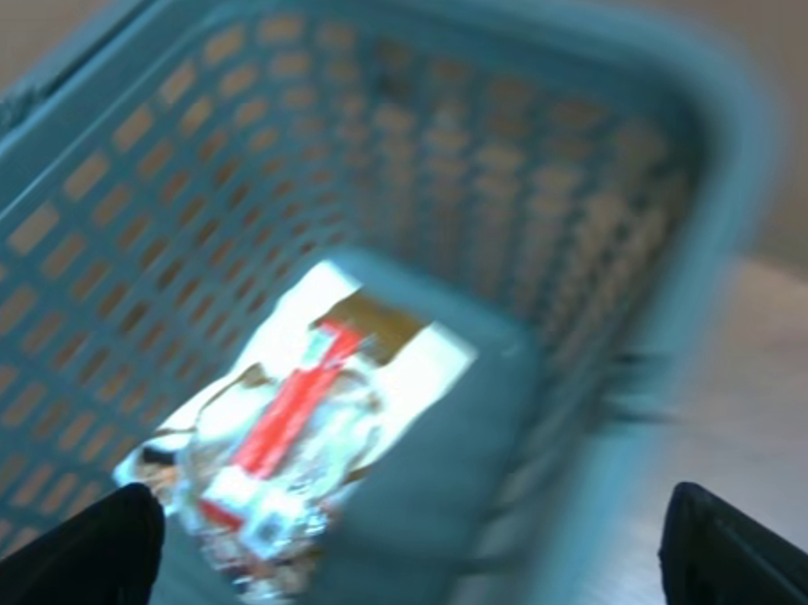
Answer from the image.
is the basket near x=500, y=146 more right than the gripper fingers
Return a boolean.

true

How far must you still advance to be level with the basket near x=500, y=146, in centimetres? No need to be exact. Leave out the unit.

25

